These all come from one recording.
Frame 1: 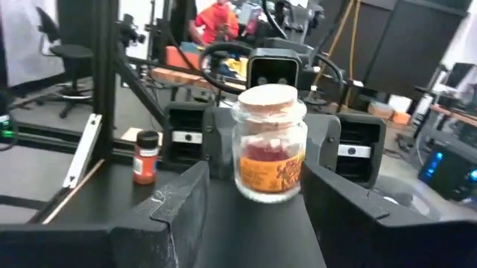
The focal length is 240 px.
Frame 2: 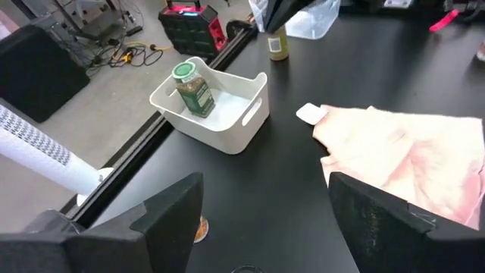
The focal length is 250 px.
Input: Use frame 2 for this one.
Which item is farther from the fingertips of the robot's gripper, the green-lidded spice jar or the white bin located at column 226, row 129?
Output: The green-lidded spice jar.
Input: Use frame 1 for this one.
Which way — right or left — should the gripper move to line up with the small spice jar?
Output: Left.
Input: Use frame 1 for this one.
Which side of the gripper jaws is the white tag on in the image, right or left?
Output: Left.
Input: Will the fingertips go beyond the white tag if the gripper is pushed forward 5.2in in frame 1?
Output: Nope.
